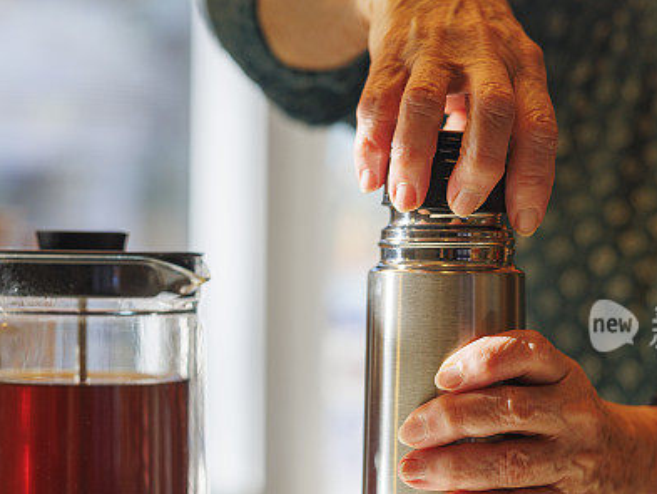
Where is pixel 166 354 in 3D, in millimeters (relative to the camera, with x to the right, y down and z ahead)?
(-73, 48, 653)

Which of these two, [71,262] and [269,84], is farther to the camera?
[269,84]

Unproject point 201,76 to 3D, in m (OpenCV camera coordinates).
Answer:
(-0.29, -0.39, 3.37)

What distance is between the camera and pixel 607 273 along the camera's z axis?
0.94 metres

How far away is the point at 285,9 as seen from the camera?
0.89 meters

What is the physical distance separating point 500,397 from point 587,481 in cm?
7

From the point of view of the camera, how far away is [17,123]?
3122mm

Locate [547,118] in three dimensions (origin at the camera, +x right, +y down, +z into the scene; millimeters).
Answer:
(87, -51, 587)

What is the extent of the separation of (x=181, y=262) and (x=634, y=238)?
406mm

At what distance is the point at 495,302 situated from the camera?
574mm

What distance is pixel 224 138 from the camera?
3.39 meters

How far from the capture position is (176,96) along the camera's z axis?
11.0ft

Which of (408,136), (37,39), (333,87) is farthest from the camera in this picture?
(37,39)

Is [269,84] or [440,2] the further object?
[269,84]

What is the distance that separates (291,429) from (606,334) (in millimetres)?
2607

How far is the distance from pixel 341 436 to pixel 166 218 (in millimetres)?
666

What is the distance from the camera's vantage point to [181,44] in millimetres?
3334

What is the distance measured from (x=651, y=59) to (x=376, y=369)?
0.47m

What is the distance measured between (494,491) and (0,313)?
0.24m

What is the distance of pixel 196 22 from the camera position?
3328 mm

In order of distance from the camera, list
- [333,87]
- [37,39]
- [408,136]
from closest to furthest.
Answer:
[408,136], [333,87], [37,39]

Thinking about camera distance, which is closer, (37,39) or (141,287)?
(141,287)

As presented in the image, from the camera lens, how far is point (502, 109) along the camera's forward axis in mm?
569
